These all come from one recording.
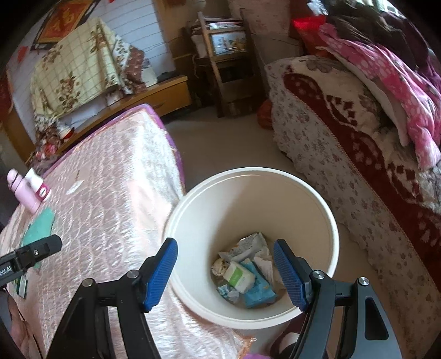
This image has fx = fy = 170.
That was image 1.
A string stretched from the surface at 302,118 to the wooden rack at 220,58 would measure 87.8 centimetres.
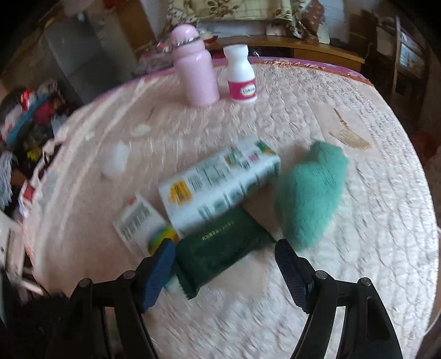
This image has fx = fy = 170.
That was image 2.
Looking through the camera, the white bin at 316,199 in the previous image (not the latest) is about 24.6 centimetres away.
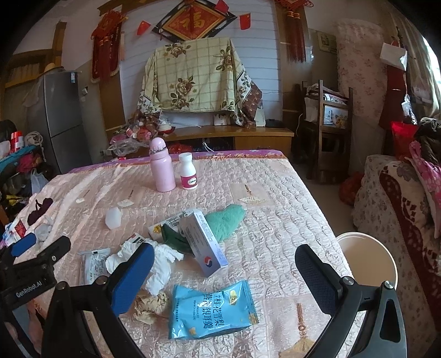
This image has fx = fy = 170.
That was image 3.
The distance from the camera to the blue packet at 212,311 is 19.2 centimetres.
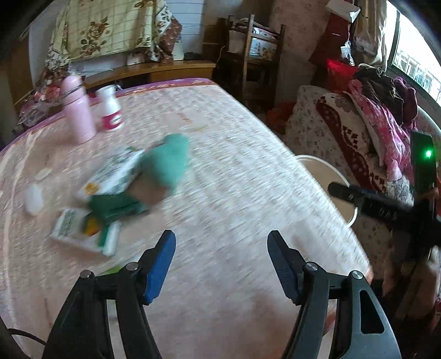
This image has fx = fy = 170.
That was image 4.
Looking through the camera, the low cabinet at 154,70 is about 101.1 centimetres away.
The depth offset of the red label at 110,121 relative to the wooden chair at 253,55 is -76.3 centimetres.
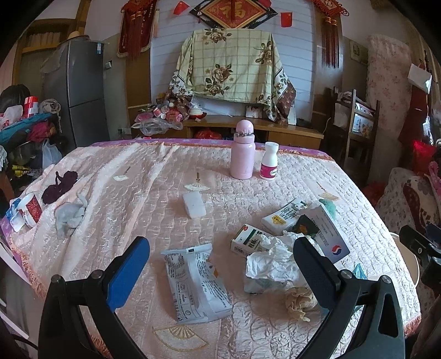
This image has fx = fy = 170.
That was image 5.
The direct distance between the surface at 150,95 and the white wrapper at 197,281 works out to 196.1 centimetres.
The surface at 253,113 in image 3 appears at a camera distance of 143.1 centimetres.
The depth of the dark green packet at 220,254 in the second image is 12.6 centimetres.
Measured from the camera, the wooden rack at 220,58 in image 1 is 93.6 centimetres away.
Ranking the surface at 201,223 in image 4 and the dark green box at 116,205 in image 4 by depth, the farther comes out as the surface at 201,223 in image 4.
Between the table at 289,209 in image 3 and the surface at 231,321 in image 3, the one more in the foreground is the surface at 231,321 in image 3.
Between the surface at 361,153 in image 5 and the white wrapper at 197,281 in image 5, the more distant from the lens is the surface at 361,153 in image 5.
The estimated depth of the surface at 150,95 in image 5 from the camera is 157.6 centimetres.
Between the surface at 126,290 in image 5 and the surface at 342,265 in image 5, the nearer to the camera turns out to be the surface at 126,290 in image 5.
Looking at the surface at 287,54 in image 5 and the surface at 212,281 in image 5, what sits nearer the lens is the surface at 212,281 in image 5.
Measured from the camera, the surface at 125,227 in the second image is 15.7 centimetres away.
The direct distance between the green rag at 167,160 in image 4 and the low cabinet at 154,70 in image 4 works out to 127.2 centimetres.
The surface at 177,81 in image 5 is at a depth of 130.8 centimetres.
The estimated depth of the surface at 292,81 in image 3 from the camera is 137.5 centimetres.
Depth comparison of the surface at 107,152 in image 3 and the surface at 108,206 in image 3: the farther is the surface at 107,152 in image 3.
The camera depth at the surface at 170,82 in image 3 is 133.3 centimetres.
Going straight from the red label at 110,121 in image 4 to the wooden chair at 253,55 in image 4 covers 134.4 centimetres.
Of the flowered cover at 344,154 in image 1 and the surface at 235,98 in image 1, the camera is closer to the flowered cover at 344,154 in image 1.
